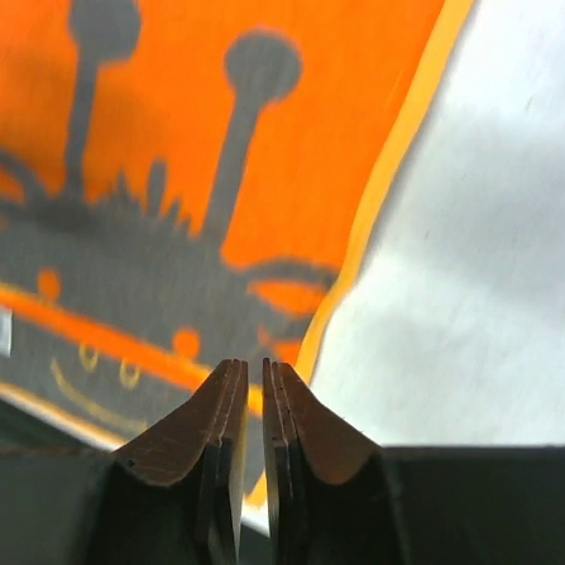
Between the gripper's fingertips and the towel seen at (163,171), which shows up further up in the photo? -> The towel seen at (163,171).
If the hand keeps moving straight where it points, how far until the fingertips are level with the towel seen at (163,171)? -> 139 millimetres.
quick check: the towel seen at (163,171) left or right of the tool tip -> Left.
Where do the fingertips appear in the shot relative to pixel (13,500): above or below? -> Above.
